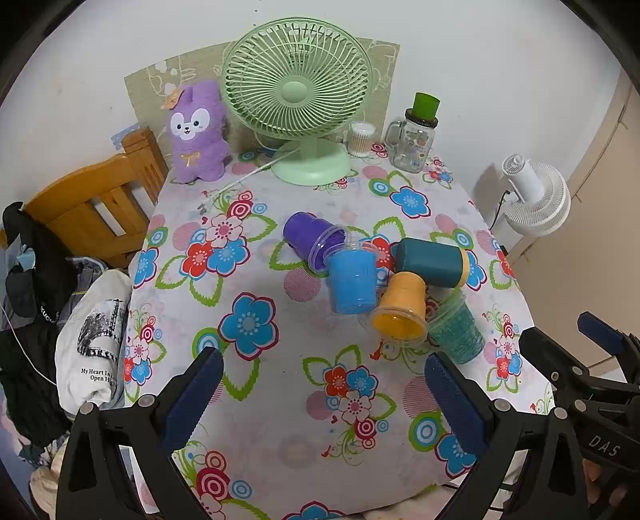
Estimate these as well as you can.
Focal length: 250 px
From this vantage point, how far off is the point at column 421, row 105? about 36.9 cm
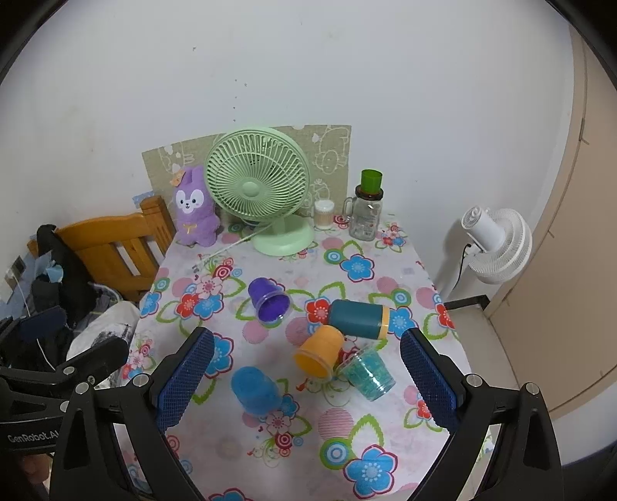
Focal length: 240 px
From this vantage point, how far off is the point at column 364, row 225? about 59.9 cm
